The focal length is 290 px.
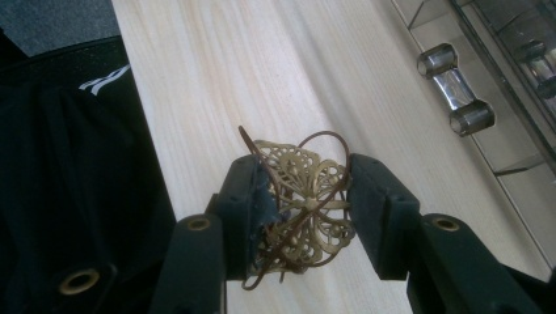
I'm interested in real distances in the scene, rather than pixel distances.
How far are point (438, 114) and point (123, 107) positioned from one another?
10.79 inches

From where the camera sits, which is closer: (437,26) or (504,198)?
(504,198)

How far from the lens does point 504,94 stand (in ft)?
0.60

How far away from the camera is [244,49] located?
7.48 inches

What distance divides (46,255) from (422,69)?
270 mm

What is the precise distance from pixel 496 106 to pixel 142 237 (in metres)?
0.28

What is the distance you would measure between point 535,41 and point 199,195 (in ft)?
0.72

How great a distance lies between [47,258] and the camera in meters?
0.21

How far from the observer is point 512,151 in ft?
0.57

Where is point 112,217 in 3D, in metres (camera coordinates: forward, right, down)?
(0.230, -0.134, 0.050)

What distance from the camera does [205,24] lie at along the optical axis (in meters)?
0.19

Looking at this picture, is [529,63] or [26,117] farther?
[26,117]

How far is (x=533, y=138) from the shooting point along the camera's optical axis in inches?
6.97

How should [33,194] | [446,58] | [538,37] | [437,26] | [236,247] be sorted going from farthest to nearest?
[33,194] > [437,26] > [538,37] > [446,58] > [236,247]

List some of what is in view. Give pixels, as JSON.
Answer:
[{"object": "brass filigree ornament", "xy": [304, 196]}]

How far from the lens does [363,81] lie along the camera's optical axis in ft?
0.61

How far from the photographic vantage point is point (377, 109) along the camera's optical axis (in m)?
0.18

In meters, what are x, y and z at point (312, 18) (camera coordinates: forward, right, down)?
(0.195, 0.024, -0.095)
